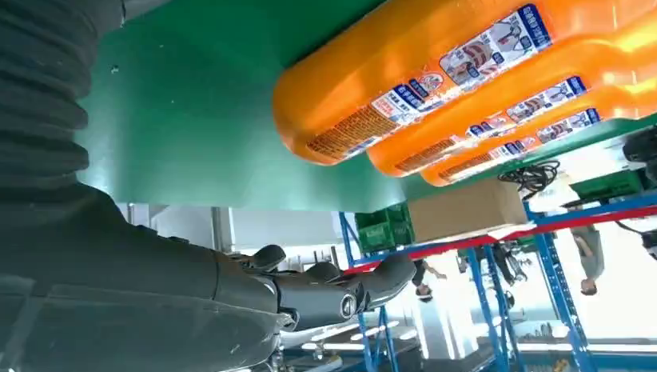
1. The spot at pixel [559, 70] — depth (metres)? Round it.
0.24
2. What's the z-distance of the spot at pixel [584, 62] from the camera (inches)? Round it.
9
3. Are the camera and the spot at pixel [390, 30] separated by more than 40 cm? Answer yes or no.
No
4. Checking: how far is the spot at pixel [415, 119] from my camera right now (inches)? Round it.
10
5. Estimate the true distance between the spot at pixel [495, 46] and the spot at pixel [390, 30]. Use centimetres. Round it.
6
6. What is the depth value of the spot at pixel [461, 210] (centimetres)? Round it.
84
